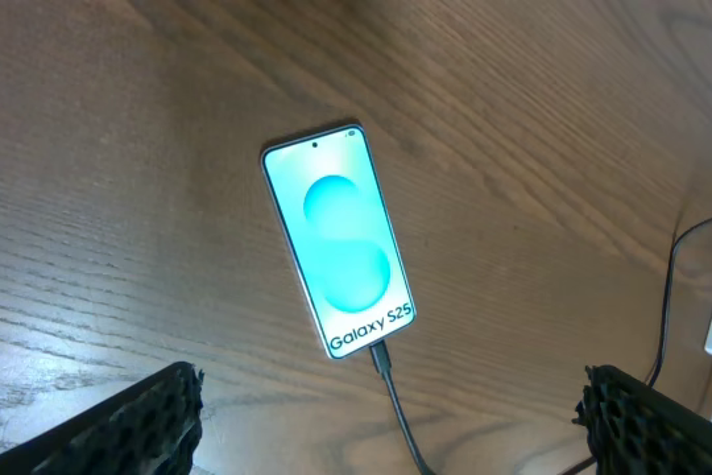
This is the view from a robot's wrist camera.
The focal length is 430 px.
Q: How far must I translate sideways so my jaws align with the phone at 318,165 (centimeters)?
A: 4.5 left
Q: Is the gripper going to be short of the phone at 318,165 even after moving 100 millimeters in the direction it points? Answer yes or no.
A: yes
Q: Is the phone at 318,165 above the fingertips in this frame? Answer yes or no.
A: yes
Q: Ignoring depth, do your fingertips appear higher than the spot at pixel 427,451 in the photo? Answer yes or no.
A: yes
